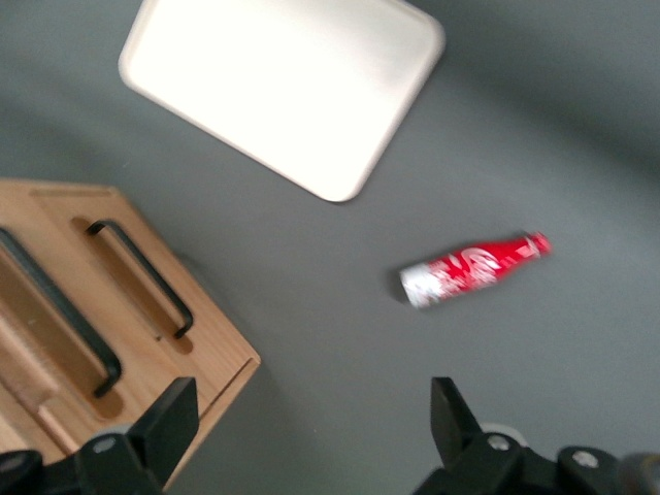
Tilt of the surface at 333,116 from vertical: 90 deg
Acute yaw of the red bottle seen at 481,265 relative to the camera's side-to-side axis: 20 deg
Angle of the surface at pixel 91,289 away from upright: 3 deg
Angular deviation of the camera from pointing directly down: 10 deg
